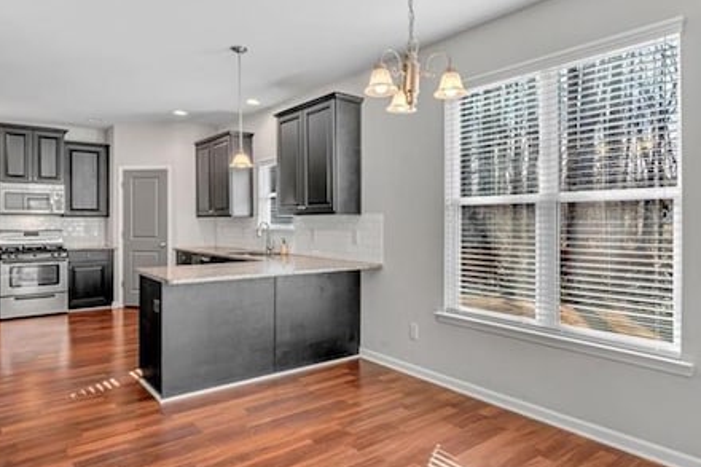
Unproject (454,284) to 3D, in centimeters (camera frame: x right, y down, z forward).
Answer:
(79, 39, 371)

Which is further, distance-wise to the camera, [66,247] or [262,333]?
[66,247]

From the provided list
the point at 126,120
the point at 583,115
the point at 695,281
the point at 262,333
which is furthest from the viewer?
the point at 126,120

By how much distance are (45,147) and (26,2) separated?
13.9ft

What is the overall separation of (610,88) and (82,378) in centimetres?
427

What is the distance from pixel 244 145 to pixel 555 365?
15.0 feet

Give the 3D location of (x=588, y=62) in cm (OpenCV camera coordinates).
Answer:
(140, -100, 286)

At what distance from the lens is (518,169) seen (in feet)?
10.7

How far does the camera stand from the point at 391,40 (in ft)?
12.3

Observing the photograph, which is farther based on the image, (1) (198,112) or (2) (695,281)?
(1) (198,112)

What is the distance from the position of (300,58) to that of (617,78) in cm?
248

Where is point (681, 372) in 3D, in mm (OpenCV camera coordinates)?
(1663, 696, 2452)

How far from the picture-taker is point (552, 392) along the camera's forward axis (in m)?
3.04

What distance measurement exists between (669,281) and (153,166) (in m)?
6.61

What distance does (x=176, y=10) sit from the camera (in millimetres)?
3225

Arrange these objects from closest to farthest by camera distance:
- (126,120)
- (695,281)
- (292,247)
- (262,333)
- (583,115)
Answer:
1. (695,281)
2. (583,115)
3. (262,333)
4. (292,247)
5. (126,120)

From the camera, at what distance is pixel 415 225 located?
13.1ft

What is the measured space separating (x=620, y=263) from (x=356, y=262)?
2344 millimetres

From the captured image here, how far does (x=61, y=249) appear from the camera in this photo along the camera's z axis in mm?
6718

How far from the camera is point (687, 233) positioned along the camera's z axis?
8.00 feet

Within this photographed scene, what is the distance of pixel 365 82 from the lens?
4.49 m

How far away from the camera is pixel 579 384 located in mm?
2897
